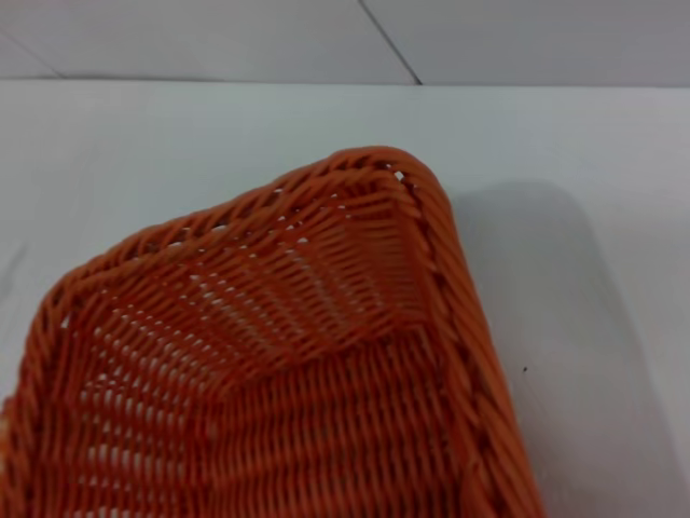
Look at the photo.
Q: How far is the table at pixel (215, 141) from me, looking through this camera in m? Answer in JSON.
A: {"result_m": 0.440}
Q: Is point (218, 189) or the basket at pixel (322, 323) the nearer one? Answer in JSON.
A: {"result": "basket at pixel (322, 323)"}
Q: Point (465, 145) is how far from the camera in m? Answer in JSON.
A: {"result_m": 0.341}
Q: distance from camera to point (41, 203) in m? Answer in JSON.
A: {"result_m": 0.517}
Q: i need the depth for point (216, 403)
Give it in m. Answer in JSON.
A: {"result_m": 0.342}
